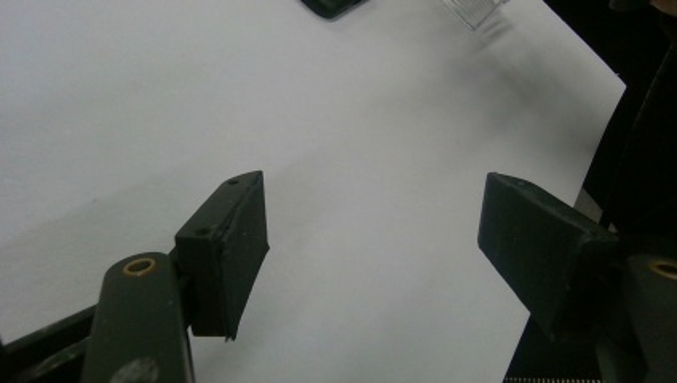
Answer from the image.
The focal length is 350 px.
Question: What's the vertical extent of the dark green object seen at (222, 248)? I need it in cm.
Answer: 7 centimeters

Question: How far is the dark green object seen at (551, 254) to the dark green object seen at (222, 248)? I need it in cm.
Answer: 9 centimeters

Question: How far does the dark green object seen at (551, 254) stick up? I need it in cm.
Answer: 10 centimeters

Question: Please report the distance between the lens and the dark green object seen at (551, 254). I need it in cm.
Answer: 10 centimeters

